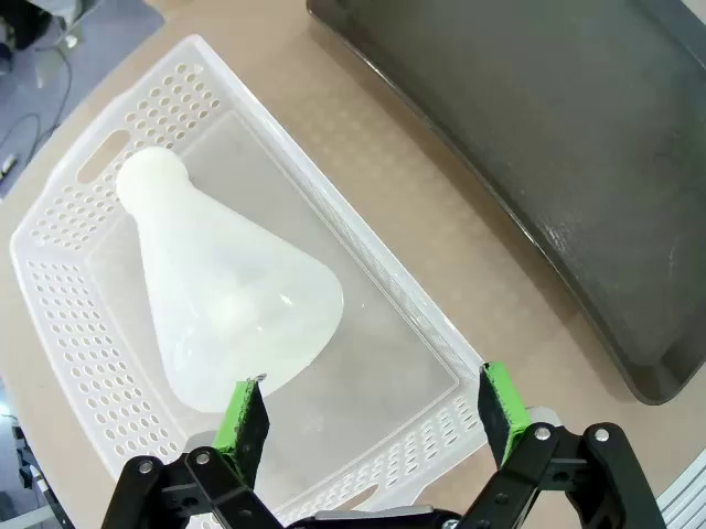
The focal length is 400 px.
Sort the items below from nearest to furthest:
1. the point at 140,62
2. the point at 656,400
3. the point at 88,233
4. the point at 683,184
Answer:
1. the point at 656,400
2. the point at 683,184
3. the point at 88,233
4. the point at 140,62

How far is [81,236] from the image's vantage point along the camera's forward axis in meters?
0.27

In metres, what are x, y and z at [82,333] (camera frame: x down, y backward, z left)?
(0.046, -0.242, 0.196)

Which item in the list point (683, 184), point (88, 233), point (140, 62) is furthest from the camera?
point (140, 62)

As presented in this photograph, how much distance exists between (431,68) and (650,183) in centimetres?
17.8

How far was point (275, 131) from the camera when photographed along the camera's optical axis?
18.8 cm

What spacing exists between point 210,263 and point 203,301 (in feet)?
0.06

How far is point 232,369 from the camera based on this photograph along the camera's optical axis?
17.3 centimetres

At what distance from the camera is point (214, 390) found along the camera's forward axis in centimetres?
17.3

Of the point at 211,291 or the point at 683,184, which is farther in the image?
the point at 683,184

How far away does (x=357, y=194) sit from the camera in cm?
25.7

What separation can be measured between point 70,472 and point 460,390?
1.170 feet

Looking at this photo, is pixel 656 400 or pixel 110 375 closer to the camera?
pixel 656 400

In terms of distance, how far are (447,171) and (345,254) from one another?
3.36 inches

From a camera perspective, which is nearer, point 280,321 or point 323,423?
point 280,321

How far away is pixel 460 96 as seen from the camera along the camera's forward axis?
25.0 cm

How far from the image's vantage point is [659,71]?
0.23 m

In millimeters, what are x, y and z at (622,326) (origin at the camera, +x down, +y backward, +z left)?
(37, -217, -176)

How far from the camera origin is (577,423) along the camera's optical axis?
21.8 centimetres

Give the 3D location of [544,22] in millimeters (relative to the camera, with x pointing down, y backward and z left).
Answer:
(-195, -247, -151)

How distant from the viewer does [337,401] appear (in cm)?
24.4

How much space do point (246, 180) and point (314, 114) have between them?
68mm

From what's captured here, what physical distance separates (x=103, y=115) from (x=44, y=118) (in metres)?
1.96
